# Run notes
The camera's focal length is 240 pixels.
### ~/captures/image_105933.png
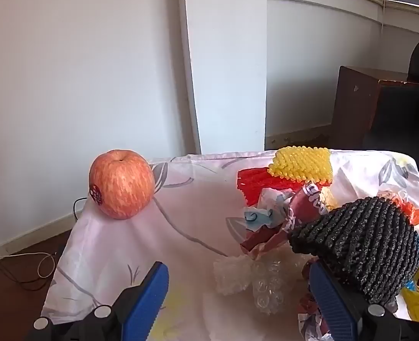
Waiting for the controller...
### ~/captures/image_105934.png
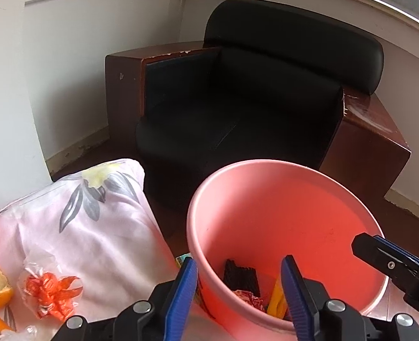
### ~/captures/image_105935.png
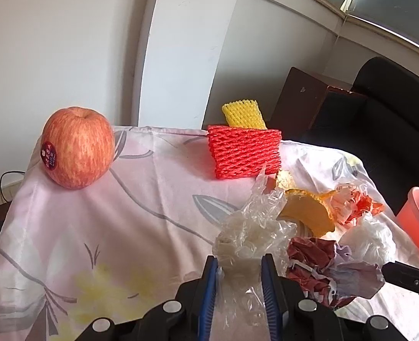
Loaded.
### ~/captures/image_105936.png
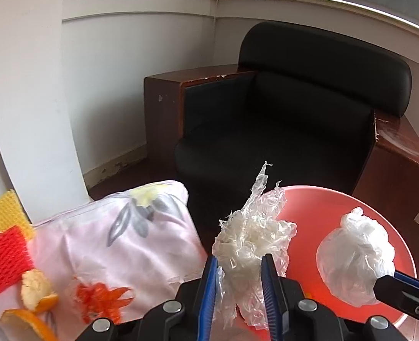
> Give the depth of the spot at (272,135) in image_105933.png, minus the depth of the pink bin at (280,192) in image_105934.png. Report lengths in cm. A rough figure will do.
94 cm
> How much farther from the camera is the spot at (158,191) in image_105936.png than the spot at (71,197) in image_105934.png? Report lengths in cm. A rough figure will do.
6 cm
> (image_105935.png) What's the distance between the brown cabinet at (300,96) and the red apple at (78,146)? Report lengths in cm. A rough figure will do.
81 cm
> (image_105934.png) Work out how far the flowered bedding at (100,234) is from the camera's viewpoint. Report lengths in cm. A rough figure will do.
22 cm
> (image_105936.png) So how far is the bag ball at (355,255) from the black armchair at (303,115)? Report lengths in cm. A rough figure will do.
88 cm
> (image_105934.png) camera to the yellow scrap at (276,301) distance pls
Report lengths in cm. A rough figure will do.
32 cm
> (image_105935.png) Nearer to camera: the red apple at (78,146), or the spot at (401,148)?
the red apple at (78,146)
